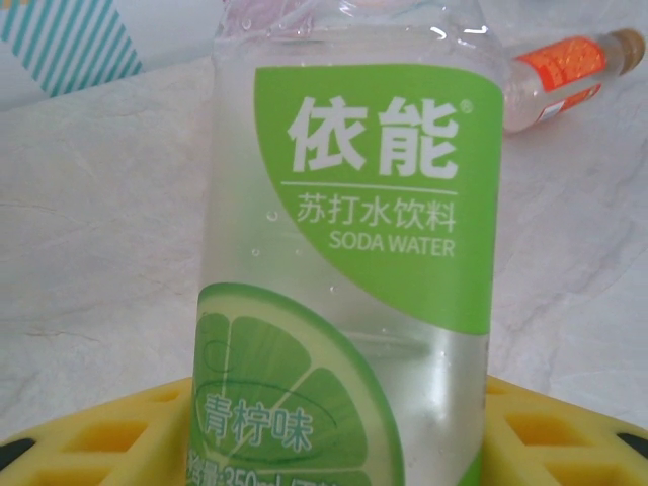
For my lab report, what is the width of the green lime label at 381,154?
Answer: For the green lime label at 381,154, the width is 1.4 in.
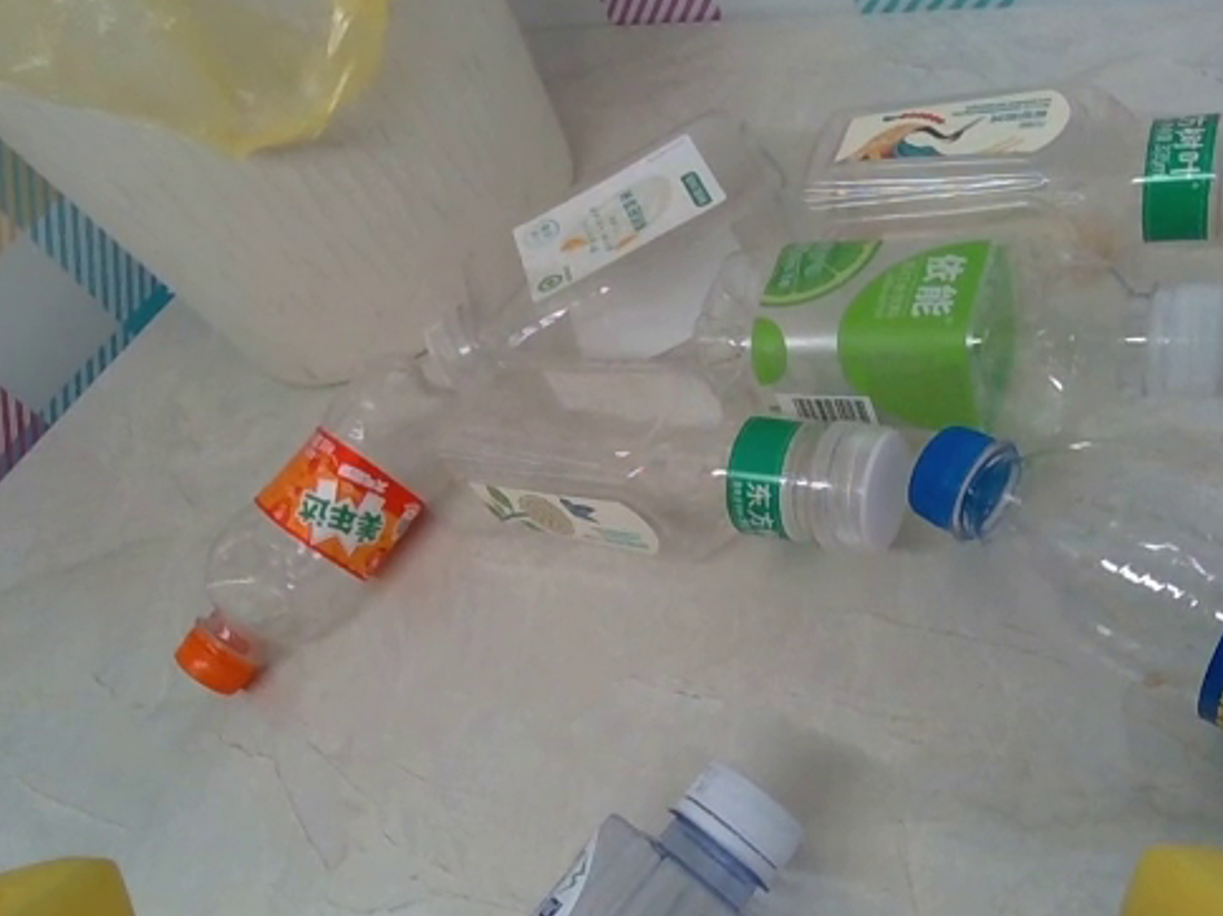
For my lab report, what is the width of the white cap at 747,823?
Answer: For the white cap at 747,823, the width is 0.7 in.
